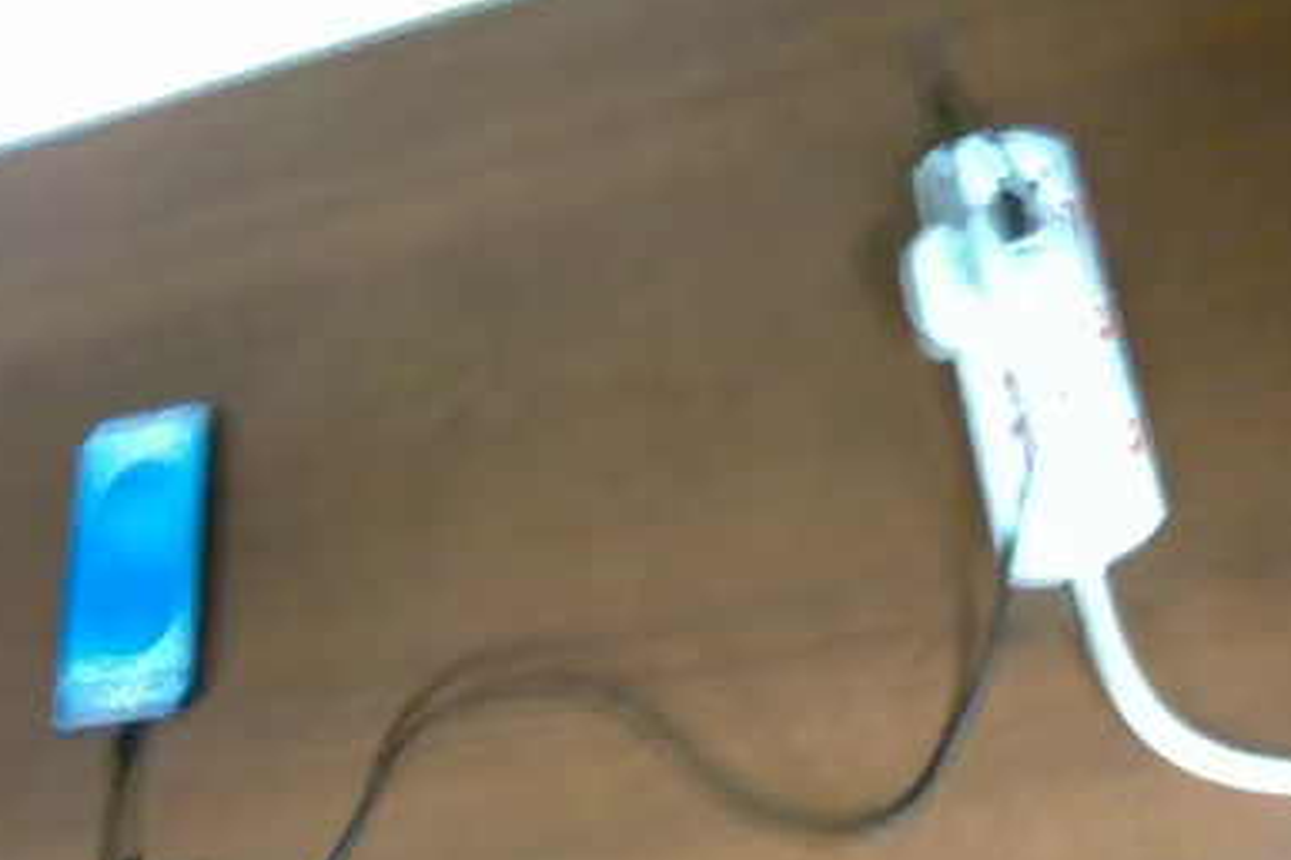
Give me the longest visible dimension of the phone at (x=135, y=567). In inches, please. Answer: At its longest, the phone at (x=135, y=567) measures roughly 6.4 inches.
